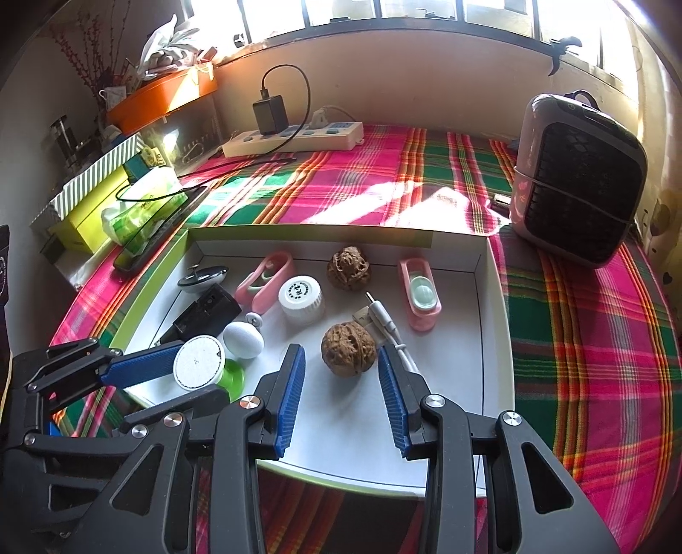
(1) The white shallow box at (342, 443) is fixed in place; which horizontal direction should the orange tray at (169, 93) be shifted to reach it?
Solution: Right
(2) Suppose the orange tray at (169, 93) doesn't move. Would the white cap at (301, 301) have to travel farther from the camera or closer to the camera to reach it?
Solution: Farther
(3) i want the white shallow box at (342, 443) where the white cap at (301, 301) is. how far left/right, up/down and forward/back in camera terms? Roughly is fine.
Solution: 0.02 m left, then 0.07 m up, then 0.04 m forward
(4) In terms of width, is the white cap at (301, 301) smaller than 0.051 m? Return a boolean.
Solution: True
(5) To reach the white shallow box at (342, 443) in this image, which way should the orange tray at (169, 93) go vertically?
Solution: Down
